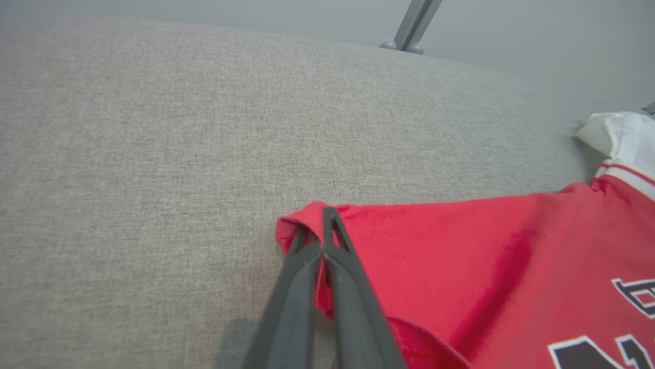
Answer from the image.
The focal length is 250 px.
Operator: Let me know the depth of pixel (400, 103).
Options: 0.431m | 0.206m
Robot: 0.206m
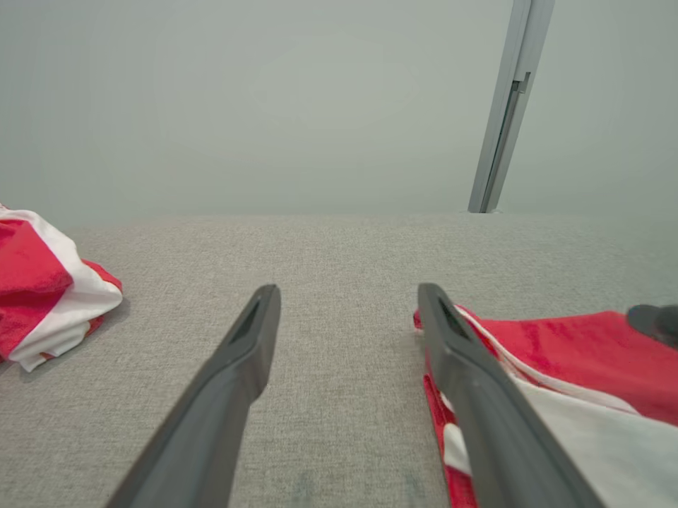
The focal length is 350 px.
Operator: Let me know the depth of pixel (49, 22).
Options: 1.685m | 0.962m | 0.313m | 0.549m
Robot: 0.549m
